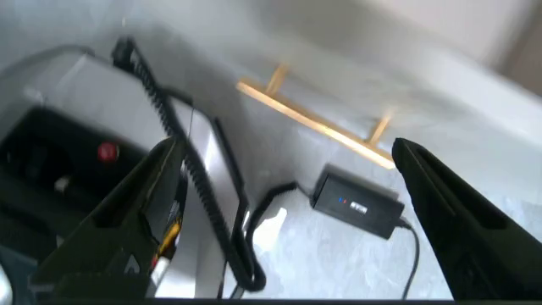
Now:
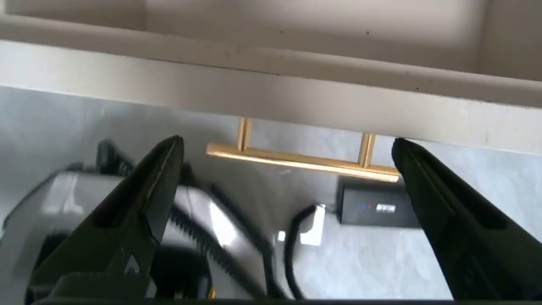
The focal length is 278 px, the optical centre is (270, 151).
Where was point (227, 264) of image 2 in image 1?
[205, 194]
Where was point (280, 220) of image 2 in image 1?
[257, 189]
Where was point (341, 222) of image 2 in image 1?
[313, 208]
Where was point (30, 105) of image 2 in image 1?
out of view
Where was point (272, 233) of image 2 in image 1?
[248, 194]
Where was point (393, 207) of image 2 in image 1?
[365, 209]
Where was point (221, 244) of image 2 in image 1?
[207, 173]
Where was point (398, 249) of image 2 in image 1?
[355, 250]
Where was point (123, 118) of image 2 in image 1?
[142, 36]
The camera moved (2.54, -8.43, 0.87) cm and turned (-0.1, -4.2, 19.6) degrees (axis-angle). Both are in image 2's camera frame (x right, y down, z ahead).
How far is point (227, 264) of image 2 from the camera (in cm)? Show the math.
Same point in image 1: (205, 194)
Lens distortion: small
Without the rotation = (205, 194) rotated by (0.1, 4.2, -19.6) degrees = (244, 209)
Shift in y = 209 - 264 = -55 px
Pixels from centre = 209 - 151 = 58 px
Depth = (focal length * move down - pixels from centre * move ahead) / shift = (278 * (-8.43) - 58 * 0.87) / (-55) = (-2343.54 - 50.46) / (-55) = -2394 / (-55) = 43.5 cm
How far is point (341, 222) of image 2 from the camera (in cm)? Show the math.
Same point in image 1: (313, 208)
Lens distortion: small
Without the rotation = (313, 208) rotated by (0.1, 4.2, -19.6) degrees = (351, 187)
Shift in y = 187 - 222 = -35 px
Pixels from centre = 187 - 151 = 36 px
Depth = (focal length * move down - pixels from centre * move ahead) / shift = (278 * (-8.43) - 36 * 0.87) / (-35) = (-2343.54 - 31.32) / (-35) = -2374.86 / (-35) = 67.9 cm
